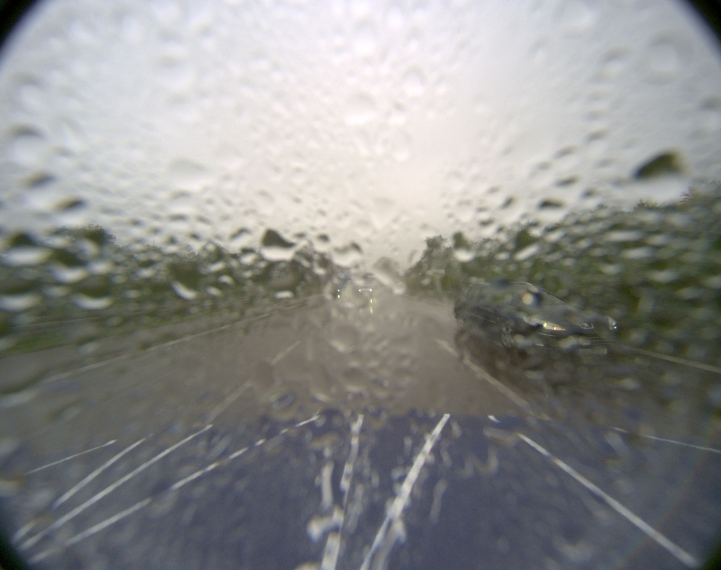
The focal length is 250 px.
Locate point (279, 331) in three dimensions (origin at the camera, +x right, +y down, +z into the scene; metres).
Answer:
(-3.14, 1.65, 9.59)

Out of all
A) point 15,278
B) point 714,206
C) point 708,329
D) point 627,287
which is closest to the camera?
point 708,329

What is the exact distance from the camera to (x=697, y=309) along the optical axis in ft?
17.6

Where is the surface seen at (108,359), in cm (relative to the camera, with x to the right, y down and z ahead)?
(-645, 182, 644)

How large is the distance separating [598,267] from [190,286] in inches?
932

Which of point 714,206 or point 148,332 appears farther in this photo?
point 714,206

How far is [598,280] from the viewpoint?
7.27 meters

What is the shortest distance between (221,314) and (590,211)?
4841 centimetres

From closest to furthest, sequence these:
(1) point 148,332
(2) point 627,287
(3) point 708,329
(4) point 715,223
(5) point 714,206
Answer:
(3) point 708,329 → (2) point 627,287 → (1) point 148,332 → (5) point 714,206 → (4) point 715,223

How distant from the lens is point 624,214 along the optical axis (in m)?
32.7

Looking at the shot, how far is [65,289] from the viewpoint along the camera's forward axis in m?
39.2

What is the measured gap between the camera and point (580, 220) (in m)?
34.6

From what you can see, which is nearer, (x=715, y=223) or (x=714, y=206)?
(x=714, y=206)

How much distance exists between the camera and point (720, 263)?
206 inches

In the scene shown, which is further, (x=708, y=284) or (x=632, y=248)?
(x=632, y=248)

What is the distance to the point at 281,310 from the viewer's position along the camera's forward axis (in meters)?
17.9

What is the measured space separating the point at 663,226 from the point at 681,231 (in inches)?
102

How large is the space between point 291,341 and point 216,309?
37.3 feet

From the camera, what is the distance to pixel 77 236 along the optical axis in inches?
3089

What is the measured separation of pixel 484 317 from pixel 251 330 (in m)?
8.48

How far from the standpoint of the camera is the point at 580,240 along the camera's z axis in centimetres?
3353

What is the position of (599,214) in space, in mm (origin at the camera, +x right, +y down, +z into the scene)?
(33276, -10234, 35480)

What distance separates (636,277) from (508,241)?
4629 cm
